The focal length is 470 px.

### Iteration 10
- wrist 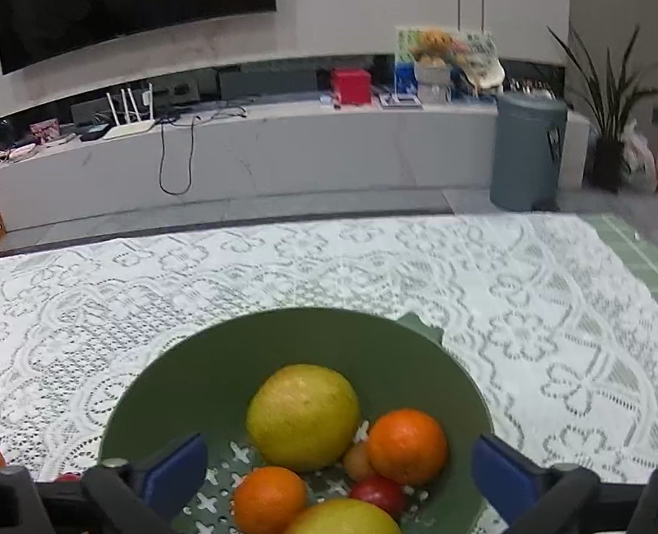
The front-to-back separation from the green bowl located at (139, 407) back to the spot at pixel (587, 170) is 61.8 inches.
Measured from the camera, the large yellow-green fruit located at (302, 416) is 10.2 inches away.
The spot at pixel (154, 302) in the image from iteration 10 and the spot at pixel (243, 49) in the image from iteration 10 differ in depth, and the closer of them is the spot at pixel (154, 302) in the image from iteration 10.

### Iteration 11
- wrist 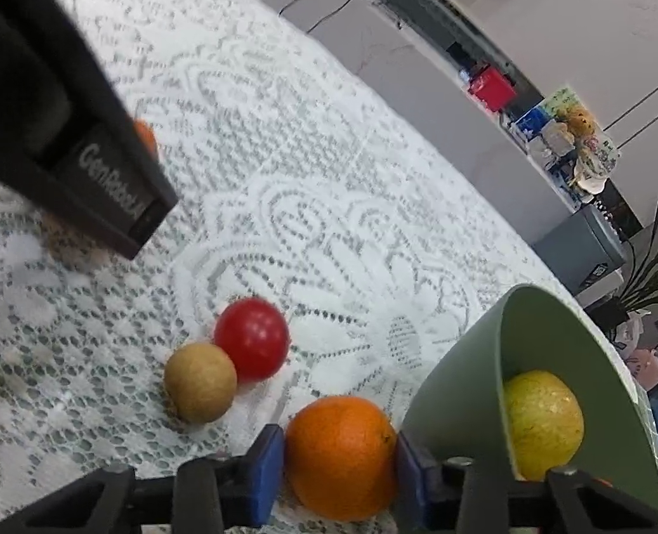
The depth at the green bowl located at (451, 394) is 6.7 inches.
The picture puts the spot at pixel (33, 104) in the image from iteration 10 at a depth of 70.6 inches.
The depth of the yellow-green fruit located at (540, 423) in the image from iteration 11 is 8.6 inches.

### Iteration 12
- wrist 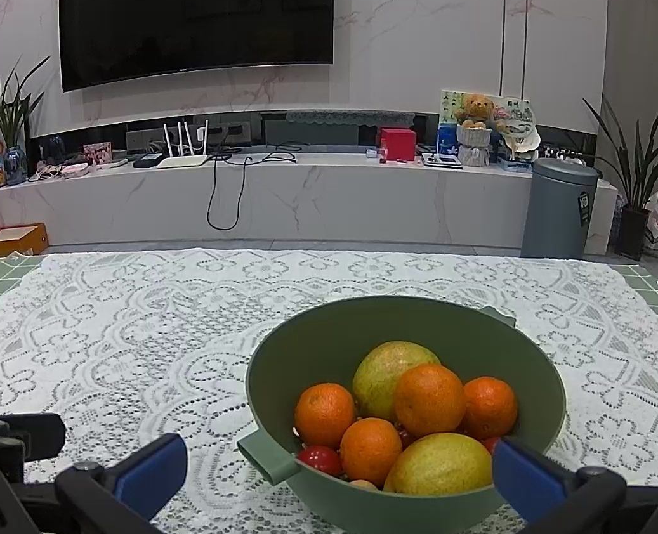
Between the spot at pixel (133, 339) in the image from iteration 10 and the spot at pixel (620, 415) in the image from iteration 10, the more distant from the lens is the spot at pixel (133, 339) in the image from iteration 10.
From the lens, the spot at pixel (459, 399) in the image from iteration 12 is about 11.0 inches away.
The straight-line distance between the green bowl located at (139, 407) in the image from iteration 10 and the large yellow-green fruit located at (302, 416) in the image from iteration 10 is 3.7 inches.
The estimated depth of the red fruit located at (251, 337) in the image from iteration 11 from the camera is 6.9 inches.
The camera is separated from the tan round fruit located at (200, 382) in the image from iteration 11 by 5.9 inches.
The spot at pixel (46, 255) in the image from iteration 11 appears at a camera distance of 6.4 inches.
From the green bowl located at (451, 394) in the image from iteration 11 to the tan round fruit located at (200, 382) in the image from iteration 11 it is 3.6 inches.
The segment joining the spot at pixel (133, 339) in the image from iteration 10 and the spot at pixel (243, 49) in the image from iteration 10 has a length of 65.0 inches.
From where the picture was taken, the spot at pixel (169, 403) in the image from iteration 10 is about 10.4 inches away.
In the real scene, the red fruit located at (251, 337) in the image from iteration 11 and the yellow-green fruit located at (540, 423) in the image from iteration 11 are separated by 6.1 inches, point to point.
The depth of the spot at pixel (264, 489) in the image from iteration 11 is 3.9 inches.
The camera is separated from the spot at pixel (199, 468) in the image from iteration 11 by 3.6 inches.
